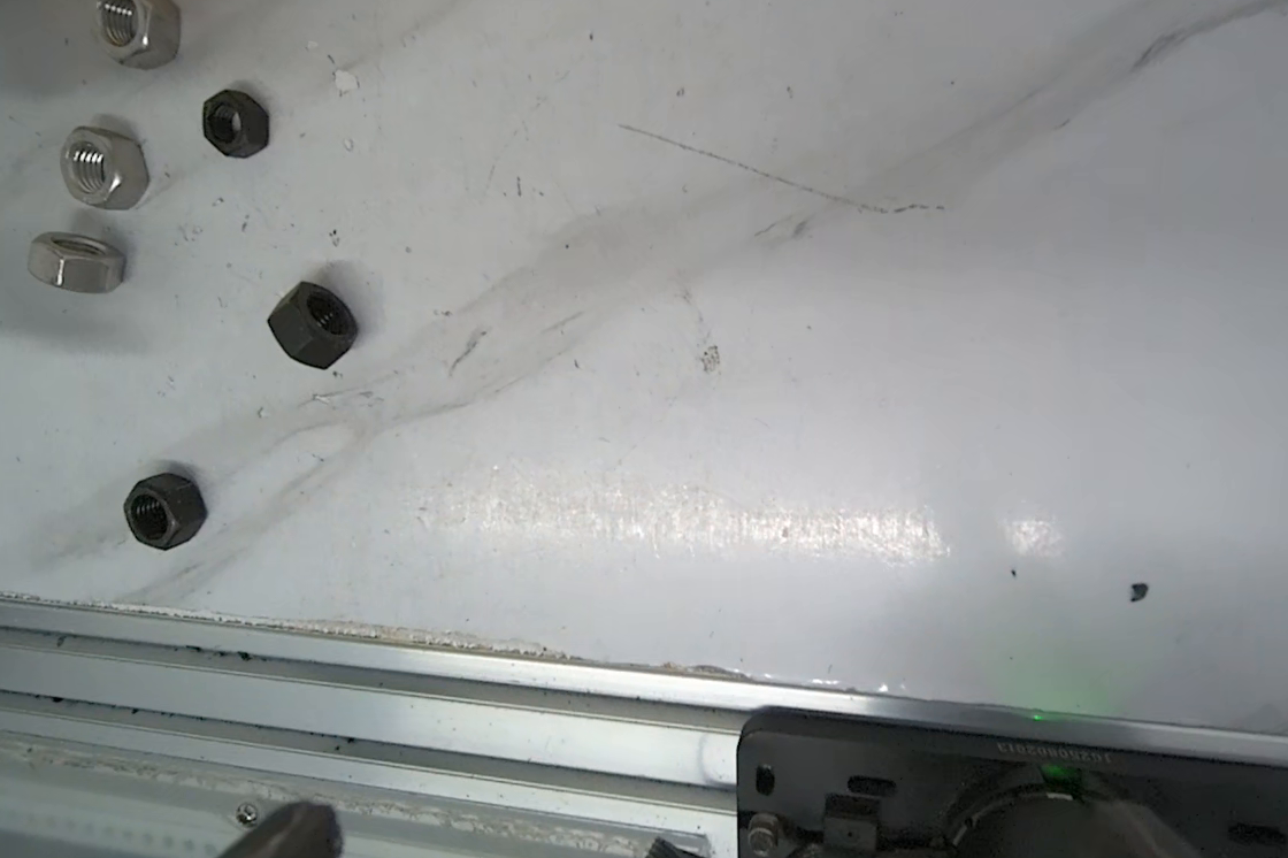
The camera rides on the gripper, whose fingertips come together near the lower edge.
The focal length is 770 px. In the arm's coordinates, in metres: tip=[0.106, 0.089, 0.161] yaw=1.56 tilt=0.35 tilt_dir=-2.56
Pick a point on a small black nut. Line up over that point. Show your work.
Small black nut: at (161, 508)
Where the gripper would land: (816, 493)
Error right in the image: about -0.247 m
Error up in the image: about -0.021 m
Image right, in the arm's axes = (cos(yaw), sin(yaw)) = (cos(1.56), sin(1.56)) = (0.011, 1.000)
Image up, in the arm's axes = (-sin(yaw), cos(yaw)) = (-1.000, 0.011)
Move = error right * image right + error up * image up = -0.247 * (0.011, 1.000) + (-0.021) * (-1.000, 0.011) = (0.018, -0.247) m
New position = tip + move = (0.106, 0.089) + (0.018, -0.247) = (0.124, -0.158) m
Distance to move = sqrt(0.018^2 + (-0.247)^2) = 0.248 m
Lined up before the move (within 0.02 m)? 0.248 >= 0.02, so no
